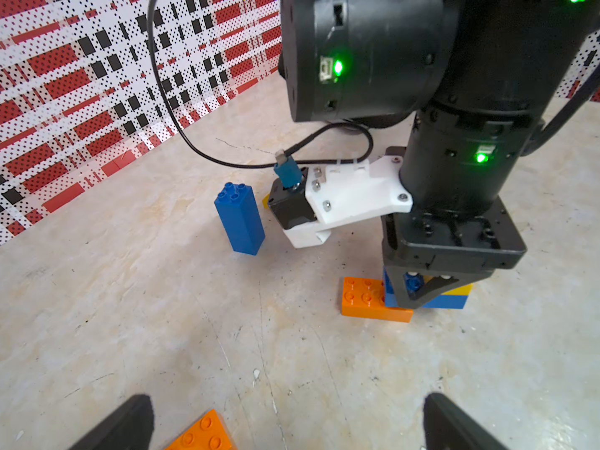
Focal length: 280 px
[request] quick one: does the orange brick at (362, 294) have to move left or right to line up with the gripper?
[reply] left
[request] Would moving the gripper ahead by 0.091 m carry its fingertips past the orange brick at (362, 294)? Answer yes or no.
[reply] no
